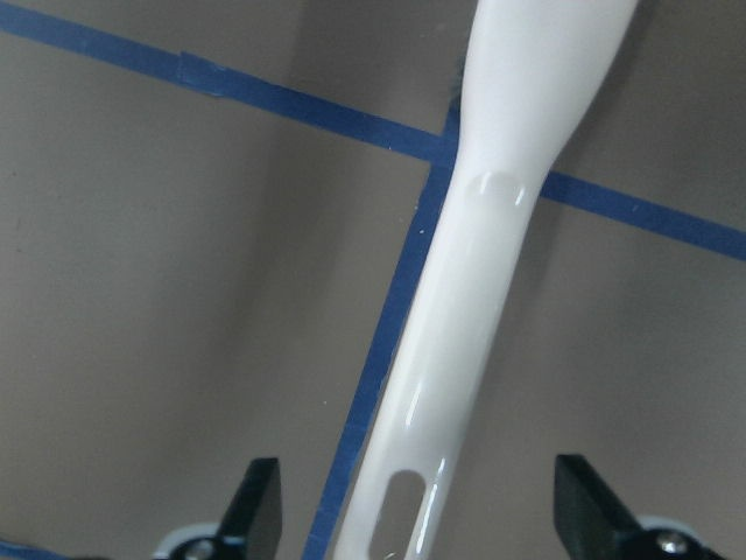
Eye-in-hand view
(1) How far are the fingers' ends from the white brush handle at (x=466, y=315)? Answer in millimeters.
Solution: 55 mm.
